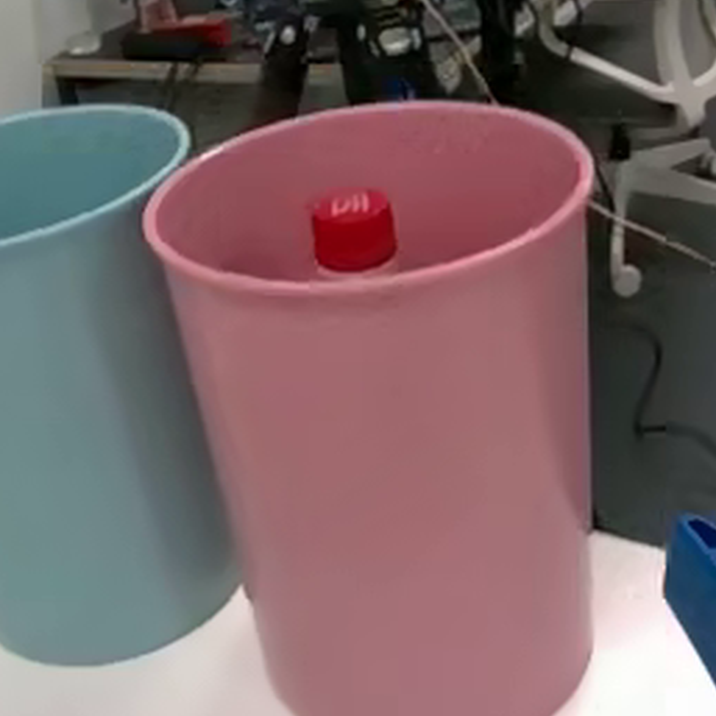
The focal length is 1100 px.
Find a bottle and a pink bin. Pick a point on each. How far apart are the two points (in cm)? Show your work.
Bottle: pixel (360, 232), depth ≈ 39.7 cm
Pink bin: pixel (410, 511), depth ≈ 37.6 cm
Gap in the image plane ≈ 9.7 cm
Depth gap = 39.7 - 37.6 = 2.1 cm
Straight-line distance = √(gap in the image plane² + depth gap²) = √(9.7² + 2.1²) = 9.9 cm
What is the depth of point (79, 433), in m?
0.45
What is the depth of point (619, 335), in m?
2.20
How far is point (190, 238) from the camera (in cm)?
44.3
